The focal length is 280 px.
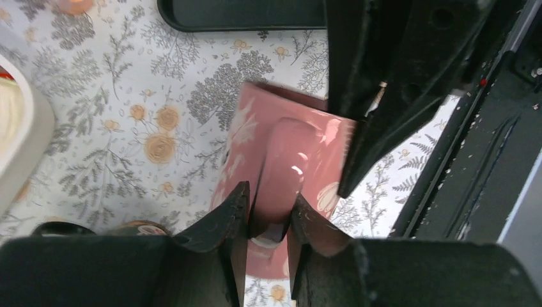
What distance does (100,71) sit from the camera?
14.04 inches

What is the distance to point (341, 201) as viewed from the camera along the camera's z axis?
38.7 centimetres

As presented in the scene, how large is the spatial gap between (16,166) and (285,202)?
326mm

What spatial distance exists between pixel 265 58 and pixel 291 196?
1.017ft

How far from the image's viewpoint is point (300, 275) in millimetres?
79

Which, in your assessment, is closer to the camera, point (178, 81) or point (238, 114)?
point (238, 114)

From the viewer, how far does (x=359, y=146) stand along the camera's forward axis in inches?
5.69

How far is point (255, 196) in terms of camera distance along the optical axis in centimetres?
11.8

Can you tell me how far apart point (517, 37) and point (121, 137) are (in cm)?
61.7

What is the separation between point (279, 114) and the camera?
0.453 feet

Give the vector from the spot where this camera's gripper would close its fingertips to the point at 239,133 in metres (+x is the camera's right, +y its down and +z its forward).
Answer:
(-0.016, -0.032, 0.004)

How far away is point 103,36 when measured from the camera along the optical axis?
0.36 m

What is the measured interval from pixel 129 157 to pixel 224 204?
0.30 m

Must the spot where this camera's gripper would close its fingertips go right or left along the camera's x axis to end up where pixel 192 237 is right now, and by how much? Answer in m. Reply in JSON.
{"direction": "left", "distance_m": 0.020}

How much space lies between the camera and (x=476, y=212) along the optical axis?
0.41 meters

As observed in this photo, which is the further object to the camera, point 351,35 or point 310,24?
point 310,24

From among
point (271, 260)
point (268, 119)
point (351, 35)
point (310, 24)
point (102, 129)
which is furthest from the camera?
point (310, 24)

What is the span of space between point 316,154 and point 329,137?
11mm

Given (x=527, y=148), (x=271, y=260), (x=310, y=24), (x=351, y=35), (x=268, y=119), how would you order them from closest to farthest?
(x=351, y=35) → (x=268, y=119) → (x=271, y=260) → (x=310, y=24) → (x=527, y=148)

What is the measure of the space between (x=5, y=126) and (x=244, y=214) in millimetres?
343

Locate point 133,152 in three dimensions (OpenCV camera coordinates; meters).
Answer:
(-0.181, -0.005, 0.357)

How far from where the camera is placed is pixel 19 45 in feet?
1.14

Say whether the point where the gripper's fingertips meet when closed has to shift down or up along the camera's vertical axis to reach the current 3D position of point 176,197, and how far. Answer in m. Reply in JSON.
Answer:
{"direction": "down", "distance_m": 0.036}

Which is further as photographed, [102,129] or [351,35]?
[102,129]

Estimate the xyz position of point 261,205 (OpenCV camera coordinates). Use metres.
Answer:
(-0.005, 0.021, 0.117)

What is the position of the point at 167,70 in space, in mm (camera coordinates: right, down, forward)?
(-140, -115, 367)

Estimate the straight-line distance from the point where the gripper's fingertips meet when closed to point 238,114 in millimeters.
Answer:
46
